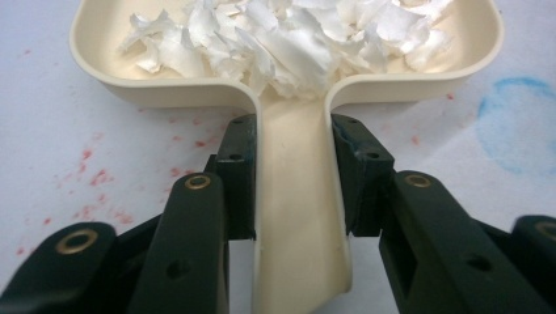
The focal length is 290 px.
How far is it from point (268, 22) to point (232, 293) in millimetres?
109

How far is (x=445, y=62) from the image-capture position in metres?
0.114

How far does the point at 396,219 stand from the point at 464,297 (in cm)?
2.7

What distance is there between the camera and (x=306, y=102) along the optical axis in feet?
0.347

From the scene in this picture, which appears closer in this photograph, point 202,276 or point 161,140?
point 202,276

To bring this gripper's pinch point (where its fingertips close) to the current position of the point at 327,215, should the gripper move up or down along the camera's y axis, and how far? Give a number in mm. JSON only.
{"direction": "down", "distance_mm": 23}

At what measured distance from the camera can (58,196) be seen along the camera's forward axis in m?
0.133

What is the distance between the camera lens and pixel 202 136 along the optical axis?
0.137 m

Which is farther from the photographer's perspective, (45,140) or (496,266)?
(45,140)

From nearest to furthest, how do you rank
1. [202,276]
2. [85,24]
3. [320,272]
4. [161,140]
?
[202,276] → [320,272] → [85,24] → [161,140]

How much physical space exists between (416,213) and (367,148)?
2.4 cm

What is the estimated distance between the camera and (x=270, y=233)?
3.54 inches

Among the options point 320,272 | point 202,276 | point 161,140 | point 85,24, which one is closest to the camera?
point 202,276

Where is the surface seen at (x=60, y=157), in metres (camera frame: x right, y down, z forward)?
(-0.106, 0.000, 0.137)

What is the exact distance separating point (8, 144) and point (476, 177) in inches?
8.84

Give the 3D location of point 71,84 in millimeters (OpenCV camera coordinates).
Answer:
(-107, -38, 147)

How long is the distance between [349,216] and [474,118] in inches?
3.83

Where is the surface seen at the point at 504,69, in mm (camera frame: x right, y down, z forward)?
(112, -43, 140)

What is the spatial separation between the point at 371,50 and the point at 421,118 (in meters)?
0.050

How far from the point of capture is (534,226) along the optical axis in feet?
0.194

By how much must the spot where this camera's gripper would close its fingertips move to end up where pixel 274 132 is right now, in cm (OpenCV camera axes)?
(-0.6, -0.4, -0.5)

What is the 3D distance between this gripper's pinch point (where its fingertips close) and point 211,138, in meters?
0.047

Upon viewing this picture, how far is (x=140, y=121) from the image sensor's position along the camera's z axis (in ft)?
0.460

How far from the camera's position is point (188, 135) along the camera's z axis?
0.452 ft

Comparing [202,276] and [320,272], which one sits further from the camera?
[320,272]

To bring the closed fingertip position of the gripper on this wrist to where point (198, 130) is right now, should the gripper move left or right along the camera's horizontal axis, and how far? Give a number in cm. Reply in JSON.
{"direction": "left", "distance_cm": 4.3}

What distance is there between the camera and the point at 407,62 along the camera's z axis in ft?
0.370
